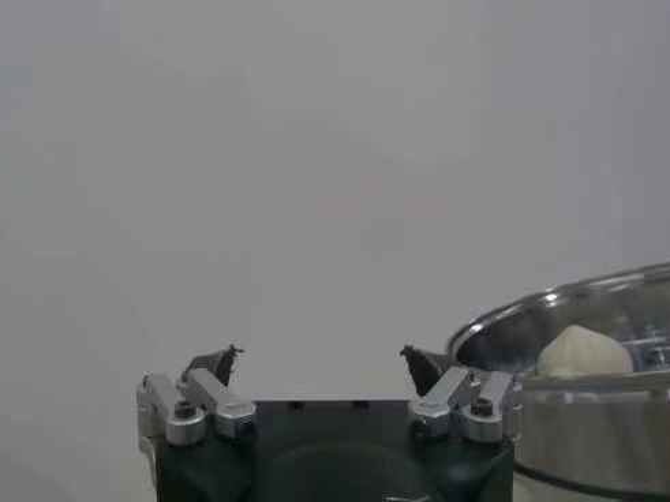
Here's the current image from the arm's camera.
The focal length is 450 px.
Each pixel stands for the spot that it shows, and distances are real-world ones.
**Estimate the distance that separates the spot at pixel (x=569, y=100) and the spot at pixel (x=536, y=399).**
605 mm

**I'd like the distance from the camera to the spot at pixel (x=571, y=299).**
492 mm

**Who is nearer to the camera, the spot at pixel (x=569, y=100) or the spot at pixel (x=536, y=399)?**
the spot at pixel (x=536, y=399)

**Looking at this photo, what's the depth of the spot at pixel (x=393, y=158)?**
686 mm

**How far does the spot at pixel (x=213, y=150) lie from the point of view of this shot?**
653 mm

